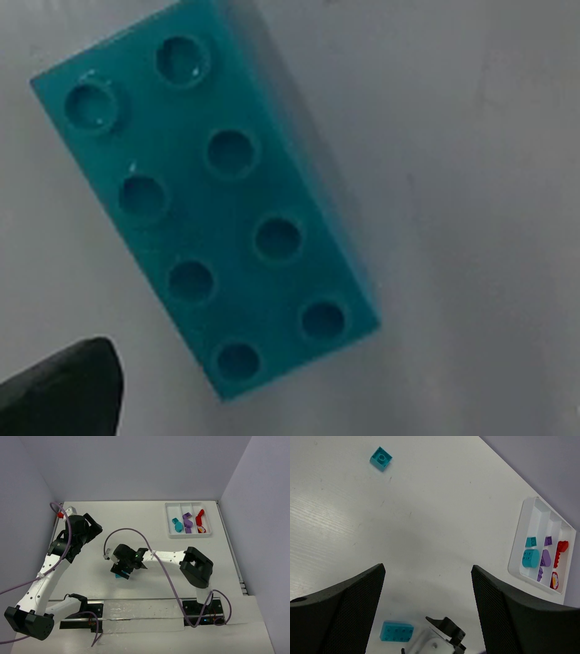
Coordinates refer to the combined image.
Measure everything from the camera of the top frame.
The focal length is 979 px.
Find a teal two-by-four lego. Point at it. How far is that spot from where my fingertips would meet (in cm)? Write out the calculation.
Where the fingertips would meet: at (347, 363), depth ≈ 14.9 cm
Teal two-by-four lego: at (209, 199), depth ≈ 15.6 cm
Ahead = object depth - fingertip depth = 15.6 - 14.9 = 0.7 cm
Right of the fingertips ≈ -2.2 cm
Down from the fingertips ≈ -2.5 cm
Total distance = sqrt(ahead^2 + right^2 + down^2) = sqrt(0.7^2 + (-2.2)^2 + (-2.5)^2) = 3.4 cm
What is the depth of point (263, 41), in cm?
16.6
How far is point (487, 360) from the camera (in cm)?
18.7
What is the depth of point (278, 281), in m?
0.161
